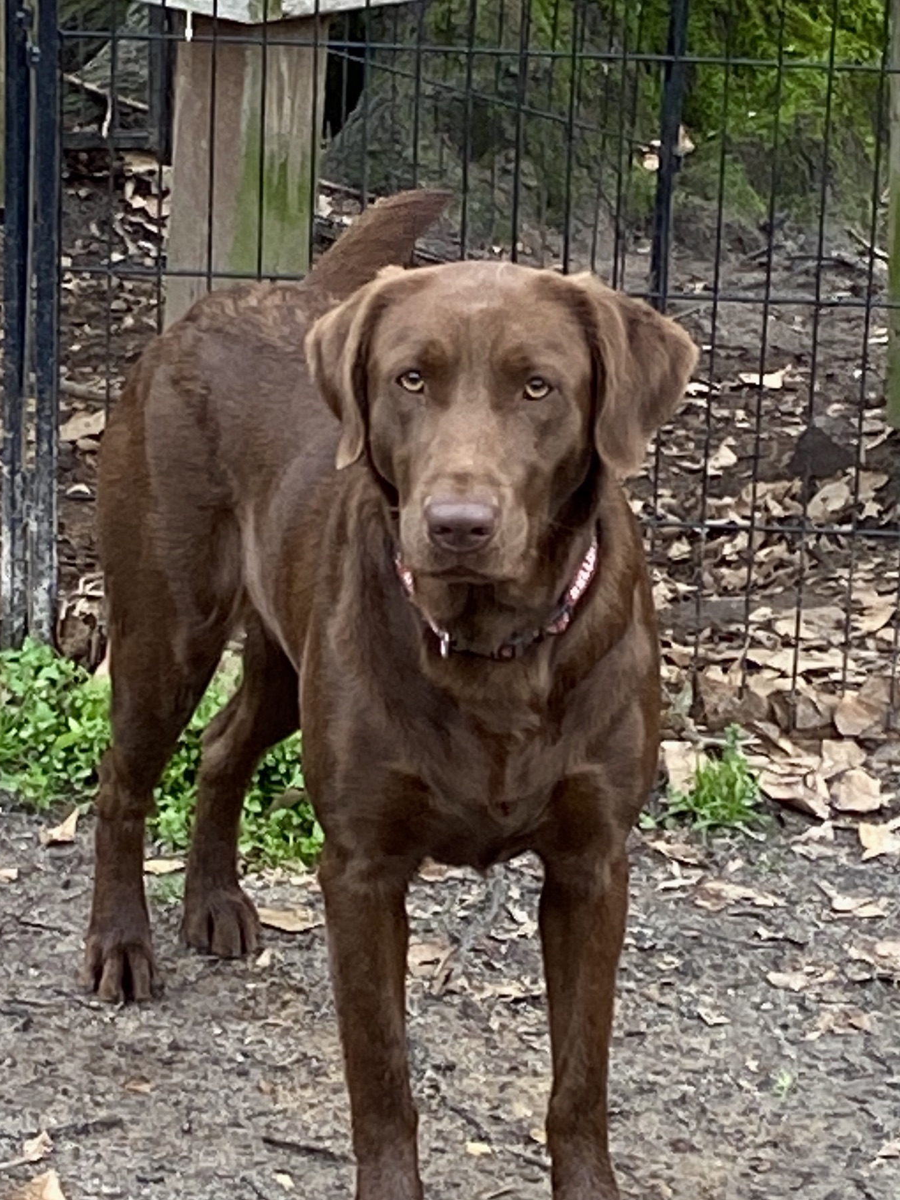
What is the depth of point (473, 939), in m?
5.14
